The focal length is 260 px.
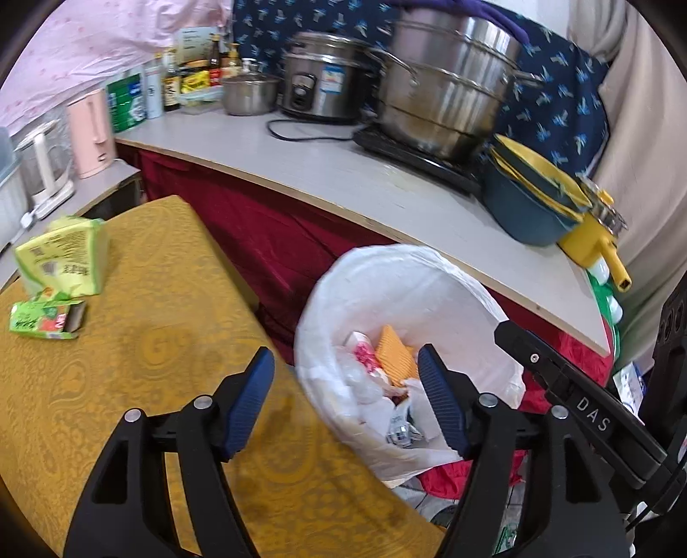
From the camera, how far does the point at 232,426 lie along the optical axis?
0.069 metres

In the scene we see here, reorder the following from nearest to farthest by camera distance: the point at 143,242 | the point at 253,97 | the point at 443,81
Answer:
1. the point at 143,242
2. the point at 443,81
3. the point at 253,97

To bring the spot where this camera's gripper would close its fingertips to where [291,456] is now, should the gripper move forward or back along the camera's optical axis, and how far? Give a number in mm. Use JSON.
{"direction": "forward", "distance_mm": 41}

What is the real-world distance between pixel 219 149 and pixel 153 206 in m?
0.184

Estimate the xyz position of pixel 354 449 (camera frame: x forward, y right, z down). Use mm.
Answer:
(190, 9, 145)

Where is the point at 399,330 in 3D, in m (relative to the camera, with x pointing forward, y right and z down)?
(0.423, 0.091, 0.086)

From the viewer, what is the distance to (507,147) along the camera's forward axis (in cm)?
34.9

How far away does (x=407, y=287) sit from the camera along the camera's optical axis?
361 millimetres

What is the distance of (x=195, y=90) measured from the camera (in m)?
0.644

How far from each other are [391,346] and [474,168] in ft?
1.343

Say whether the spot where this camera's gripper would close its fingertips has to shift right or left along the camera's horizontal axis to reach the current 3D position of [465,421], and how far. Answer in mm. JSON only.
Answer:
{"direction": "right", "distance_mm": 38}

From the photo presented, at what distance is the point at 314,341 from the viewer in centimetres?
21.8

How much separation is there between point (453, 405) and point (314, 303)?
0.176m

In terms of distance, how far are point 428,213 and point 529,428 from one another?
370 millimetres

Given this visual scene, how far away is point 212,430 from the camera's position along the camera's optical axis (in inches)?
2.54

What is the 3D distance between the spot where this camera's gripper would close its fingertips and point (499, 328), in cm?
10.5

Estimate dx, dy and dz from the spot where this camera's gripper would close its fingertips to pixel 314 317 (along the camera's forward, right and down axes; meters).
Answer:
(0.097, -0.026, -0.001)

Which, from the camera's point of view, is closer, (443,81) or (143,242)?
(143,242)

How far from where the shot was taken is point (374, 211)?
0.362 metres

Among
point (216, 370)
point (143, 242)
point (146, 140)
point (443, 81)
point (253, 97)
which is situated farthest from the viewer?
point (253, 97)

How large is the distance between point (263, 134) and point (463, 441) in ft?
2.046

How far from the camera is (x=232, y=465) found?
157 mm

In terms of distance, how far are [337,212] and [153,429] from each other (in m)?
0.340

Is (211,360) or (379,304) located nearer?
(211,360)

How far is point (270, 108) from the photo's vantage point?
0.636 meters

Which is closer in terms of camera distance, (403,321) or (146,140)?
(403,321)

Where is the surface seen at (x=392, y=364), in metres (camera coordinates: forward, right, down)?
(0.377, 0.072, 0.129)
